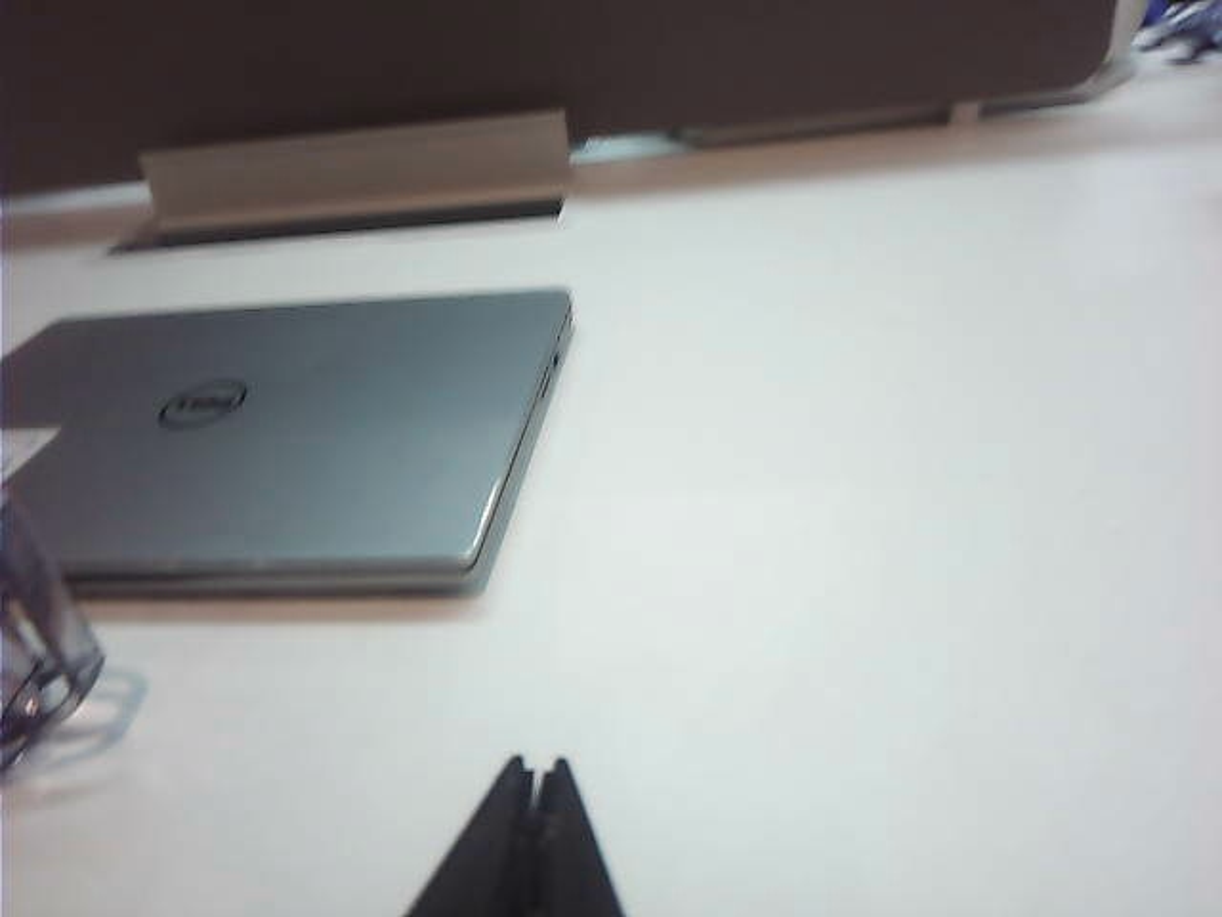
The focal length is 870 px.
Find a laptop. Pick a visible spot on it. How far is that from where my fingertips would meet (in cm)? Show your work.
Where the fingertips would meet: at (540, 794), depth: about 9.6 cm
Laptop: at (333, 447), depth: about 37.1 cm
Ahead = object depth - fingertip depth = 37.1 - 9.6 = 27.5 cm
Right of the fingertips: about -11.4 cm
Down from the fingertips: about -4.1 cm
Total distance = sqrt(ahead^2 + right^2 + down^2) = sqrt(27.5^2 + (-11.4)^2 + (-4.1)^2) = 30.1 cm
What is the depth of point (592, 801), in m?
0.240
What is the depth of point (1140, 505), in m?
0.312
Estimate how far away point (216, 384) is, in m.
0.433
